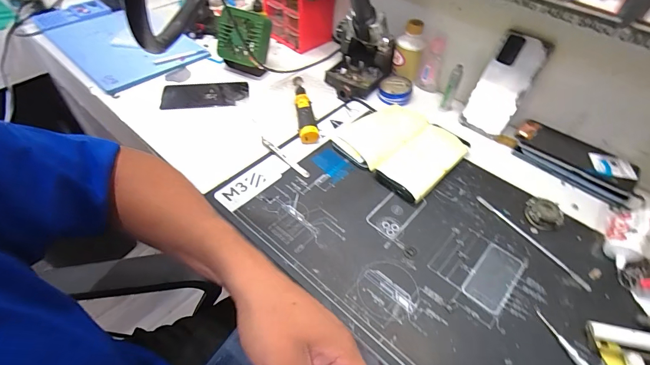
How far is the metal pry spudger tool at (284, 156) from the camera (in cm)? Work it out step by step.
Edges: (261, 139), (309, 177)
True span parallel to the image plane: about 9.5 cm
Span in the image = sqrt((309 - 261)^2 + (177 - 139)^2) = 61 px
Focal length: about 340 px
Depth = focal length * true span / span in the image = 340 * 9.5 / 61 = 53.0 cm
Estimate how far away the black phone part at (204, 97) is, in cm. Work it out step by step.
Edges: (161, 98), (248, 94)
True span parallel to the image plane: about 16.1 cm
Span in the image = sqrt((248 - 161)^2 + (98 - 94)^2) = 87 px
Depth = focal length * true span / span in the image = 340 * 16.1 / 87 = 62.9 cm
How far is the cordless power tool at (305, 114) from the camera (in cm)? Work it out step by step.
Edges: (299, 76), (308, 144)
True span parallel to the image plane: about 12.0 cm
Span in the image = sqrt((308 - 299)^2 + (144 - 76)^2) = 69 px
Depth = focal length * true span / span in the image = 340 * 12.0 / 69 = 59.1 cm
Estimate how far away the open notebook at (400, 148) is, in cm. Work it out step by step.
Edges: (347, 123), (434, 187)
True span parallel to the image plane: about 17.4 cm
Span in the image = sqrt((434 - 347)^2 + (187 - 123)^2) = 108 px
Depth = focal length * true span / span in the image = 340 * 17.4 / 108 = 54.8 cm
